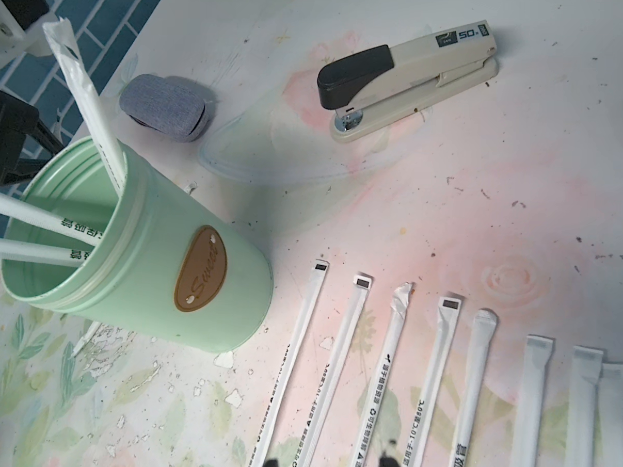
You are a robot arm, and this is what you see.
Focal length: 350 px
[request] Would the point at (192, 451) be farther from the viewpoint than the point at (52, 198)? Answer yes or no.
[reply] Yes.
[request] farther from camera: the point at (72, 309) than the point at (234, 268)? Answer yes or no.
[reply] No.
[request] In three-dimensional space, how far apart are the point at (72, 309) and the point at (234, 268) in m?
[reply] 0.106 m.
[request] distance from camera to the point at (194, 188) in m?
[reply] 0.424 m.
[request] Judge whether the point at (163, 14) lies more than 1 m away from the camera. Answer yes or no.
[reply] No.
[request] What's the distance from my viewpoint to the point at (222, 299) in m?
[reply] 0.258 m.
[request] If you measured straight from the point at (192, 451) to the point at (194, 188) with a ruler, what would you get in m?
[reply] 0.265 m.
